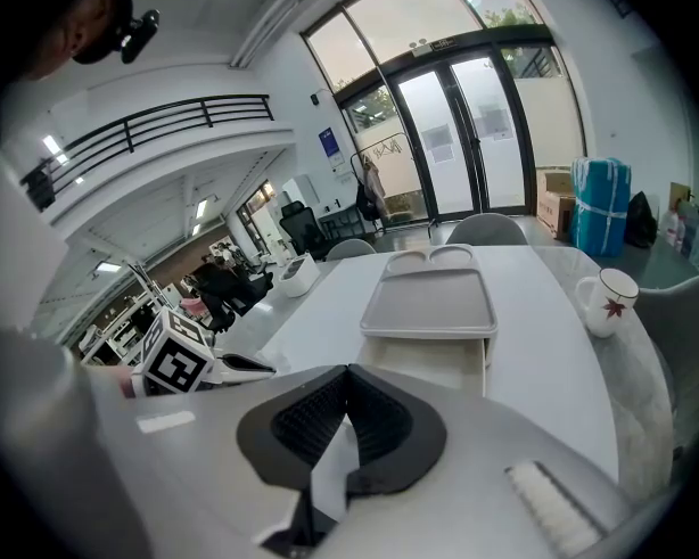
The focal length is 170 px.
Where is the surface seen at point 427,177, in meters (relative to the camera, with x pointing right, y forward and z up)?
(1.178, 2.248, 1.554)

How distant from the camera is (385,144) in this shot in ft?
7.051

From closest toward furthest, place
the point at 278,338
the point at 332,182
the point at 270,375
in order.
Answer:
the point at 270,375 < the point at 278,338 < the point at 332,182

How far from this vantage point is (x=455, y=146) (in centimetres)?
178.3

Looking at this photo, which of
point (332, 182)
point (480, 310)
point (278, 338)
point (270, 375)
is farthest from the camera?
point (332, 182)

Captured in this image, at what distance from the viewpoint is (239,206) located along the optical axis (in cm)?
466.8

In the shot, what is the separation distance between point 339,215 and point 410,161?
4.884 ft

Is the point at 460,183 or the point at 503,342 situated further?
the point at 460,183

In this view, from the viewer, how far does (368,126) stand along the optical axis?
2.222 m

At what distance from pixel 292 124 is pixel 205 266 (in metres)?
3.049

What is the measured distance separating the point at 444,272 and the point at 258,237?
5771mm

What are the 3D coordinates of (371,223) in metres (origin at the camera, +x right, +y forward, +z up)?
(0.395, 2.960, 0.994)

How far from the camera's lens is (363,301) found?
0.458 m

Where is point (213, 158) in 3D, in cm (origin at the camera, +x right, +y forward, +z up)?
(-192.1, 174.9, 171.3)

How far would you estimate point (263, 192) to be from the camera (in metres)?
4.022

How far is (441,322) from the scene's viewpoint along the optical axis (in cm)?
20.9

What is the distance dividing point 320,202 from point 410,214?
1790 mm

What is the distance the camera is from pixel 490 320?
17.6 cm

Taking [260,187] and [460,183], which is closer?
[460,183]

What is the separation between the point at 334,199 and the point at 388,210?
1049 millimetres

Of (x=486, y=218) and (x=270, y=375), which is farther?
(x=486, y=218)

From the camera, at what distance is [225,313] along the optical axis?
228.5cm

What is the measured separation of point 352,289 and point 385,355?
0.925 feet
